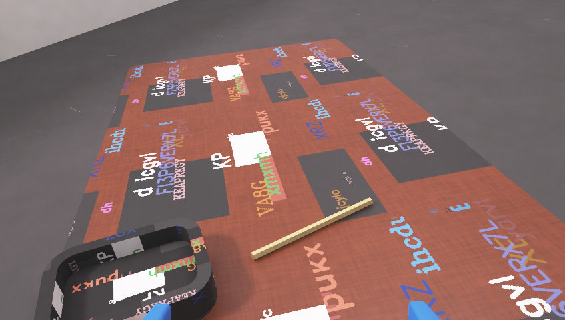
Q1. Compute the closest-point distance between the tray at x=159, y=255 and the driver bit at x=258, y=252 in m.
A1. 0.022

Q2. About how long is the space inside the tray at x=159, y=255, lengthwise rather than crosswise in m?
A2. 0.065

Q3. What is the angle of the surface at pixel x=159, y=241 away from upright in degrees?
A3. 1

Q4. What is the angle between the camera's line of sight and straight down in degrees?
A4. 58

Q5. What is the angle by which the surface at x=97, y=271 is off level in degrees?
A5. 0

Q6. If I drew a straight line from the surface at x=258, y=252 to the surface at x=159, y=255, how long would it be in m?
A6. 0.054

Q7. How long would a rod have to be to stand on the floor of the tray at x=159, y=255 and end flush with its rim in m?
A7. 0.011

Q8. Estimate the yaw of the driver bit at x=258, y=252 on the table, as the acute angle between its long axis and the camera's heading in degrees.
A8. 62

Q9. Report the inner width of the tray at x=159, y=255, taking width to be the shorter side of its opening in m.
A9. 0.045

